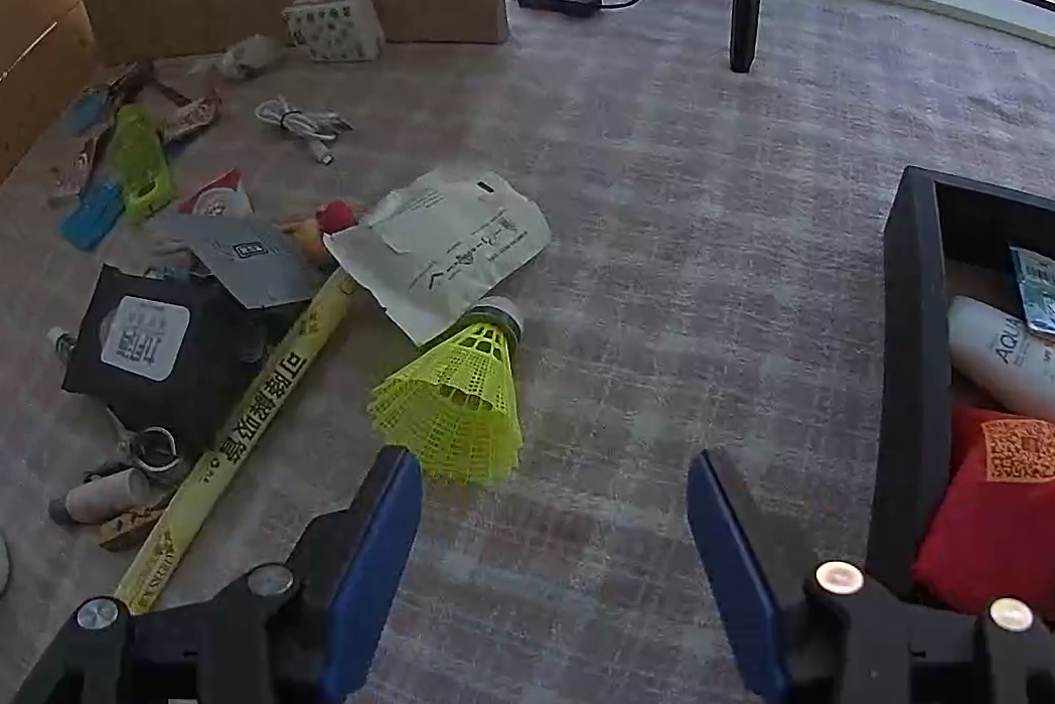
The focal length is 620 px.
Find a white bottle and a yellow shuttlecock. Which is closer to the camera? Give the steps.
White bottle: at (1040, 380), depth ≈ 19.5 cm
Yellow shuttlecock: at (447, 407), depth ≈ 22.2 cm
Compare the depths: 19.5 < 22.2
Answer: white bottle
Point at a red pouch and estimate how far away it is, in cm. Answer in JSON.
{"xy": [1045, 525], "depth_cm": 13.2}
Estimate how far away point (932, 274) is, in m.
0.211
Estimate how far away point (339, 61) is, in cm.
44.5
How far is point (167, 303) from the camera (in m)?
0.271
